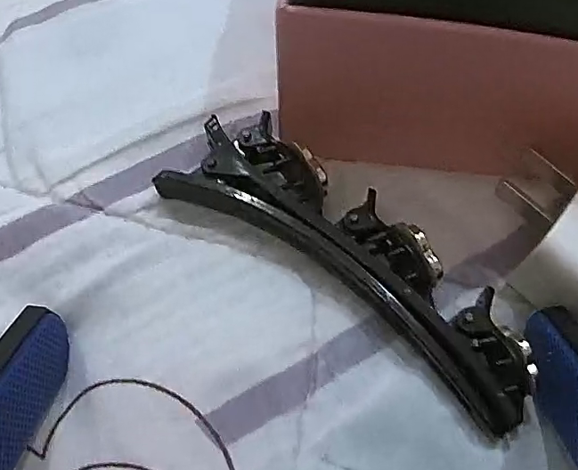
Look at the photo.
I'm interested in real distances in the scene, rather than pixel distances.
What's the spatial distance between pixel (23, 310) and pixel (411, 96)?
~9.0 centimetres
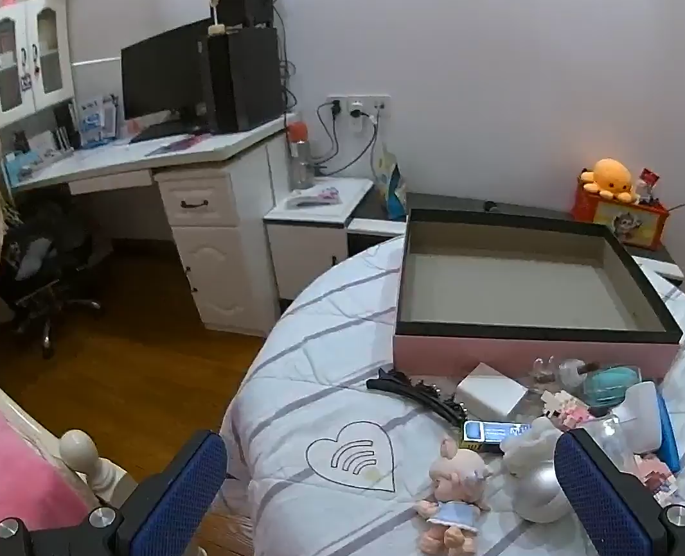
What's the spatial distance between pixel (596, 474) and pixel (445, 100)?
~145.5 centimetres
